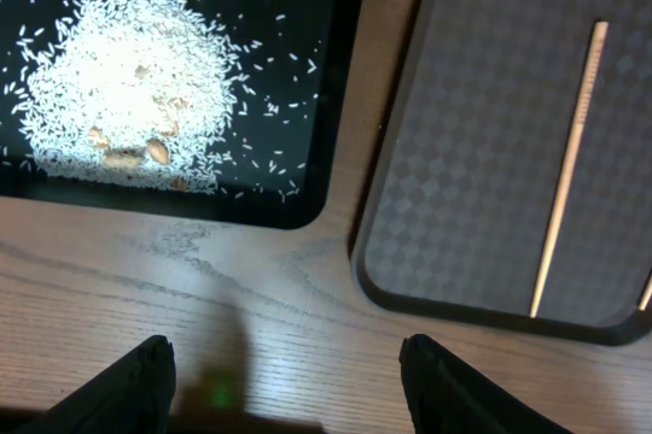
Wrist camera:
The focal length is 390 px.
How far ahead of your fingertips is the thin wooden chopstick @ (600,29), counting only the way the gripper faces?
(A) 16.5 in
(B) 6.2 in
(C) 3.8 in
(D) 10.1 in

D

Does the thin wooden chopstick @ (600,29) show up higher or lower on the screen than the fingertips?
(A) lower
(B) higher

B

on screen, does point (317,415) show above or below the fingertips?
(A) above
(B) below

B

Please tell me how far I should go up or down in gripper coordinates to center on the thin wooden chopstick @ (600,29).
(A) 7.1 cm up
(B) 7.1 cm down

A

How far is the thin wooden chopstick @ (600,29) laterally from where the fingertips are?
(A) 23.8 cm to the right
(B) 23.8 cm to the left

A

